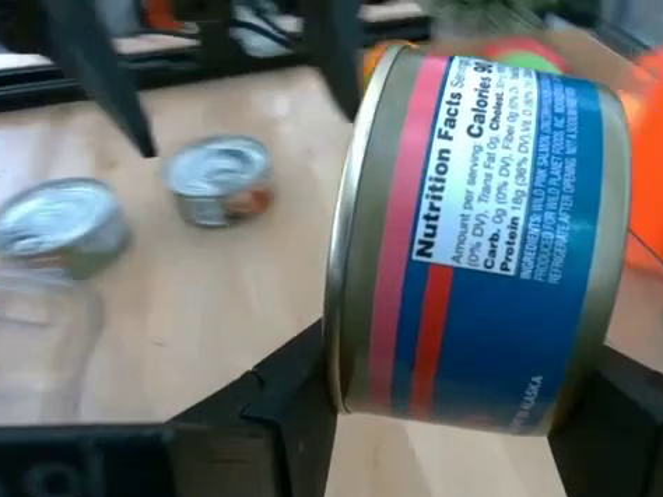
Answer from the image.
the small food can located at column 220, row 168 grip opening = 8 cm
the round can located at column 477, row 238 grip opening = 4 cm
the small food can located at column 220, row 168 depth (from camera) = 35 cm
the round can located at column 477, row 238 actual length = 7 cm
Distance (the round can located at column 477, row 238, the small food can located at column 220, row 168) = 33 cm
